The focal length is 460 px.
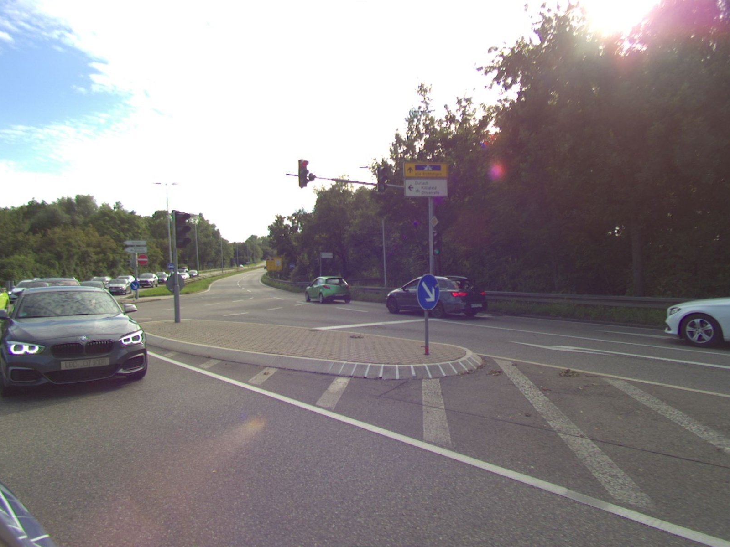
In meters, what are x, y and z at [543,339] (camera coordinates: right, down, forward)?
(4.10, 1.46, 10.45)

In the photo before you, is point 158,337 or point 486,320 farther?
point 486,320

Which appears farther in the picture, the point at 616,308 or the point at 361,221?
the point at 361,221

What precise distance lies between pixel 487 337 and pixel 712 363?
173 inches

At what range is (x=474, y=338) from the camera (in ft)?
34.5

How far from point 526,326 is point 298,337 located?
6780 millimetres

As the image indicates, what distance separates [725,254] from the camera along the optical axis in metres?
14.9

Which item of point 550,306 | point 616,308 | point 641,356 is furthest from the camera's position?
point 550,306

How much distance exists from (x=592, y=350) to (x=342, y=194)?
3714cm

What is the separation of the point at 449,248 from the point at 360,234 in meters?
7.54

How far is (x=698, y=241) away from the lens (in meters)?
15.3

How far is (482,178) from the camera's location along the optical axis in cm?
2240

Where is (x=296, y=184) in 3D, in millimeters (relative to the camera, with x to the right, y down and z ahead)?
(-2821, -3572, 18852)

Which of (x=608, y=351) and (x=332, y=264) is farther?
(x=332, y=264)

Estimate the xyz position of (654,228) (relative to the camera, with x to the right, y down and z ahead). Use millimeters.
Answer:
(10605, -1605, 16703)

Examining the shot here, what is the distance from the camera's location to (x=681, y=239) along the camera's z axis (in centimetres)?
1576

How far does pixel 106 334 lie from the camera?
6.84 metres

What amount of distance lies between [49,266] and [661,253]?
68.0m

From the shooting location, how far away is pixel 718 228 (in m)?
14.7

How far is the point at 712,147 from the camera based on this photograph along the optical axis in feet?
41.9

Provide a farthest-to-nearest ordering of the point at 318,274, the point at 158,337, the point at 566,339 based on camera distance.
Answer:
the point at 318,274 → the point at 158,337 → the point at 566,339

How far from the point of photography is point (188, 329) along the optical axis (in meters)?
12.2

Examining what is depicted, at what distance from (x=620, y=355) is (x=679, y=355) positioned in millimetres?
1045
